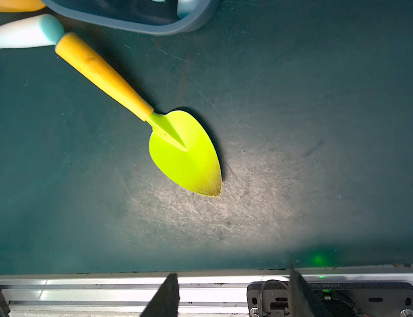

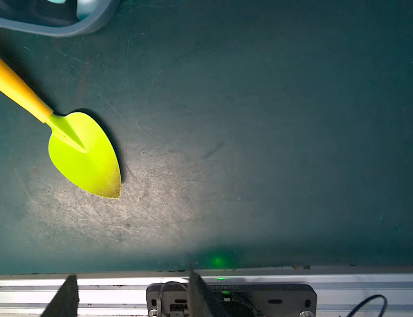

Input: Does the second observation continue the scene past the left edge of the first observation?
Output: No
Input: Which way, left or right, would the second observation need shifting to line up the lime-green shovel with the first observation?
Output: Right
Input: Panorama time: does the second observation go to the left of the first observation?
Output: No
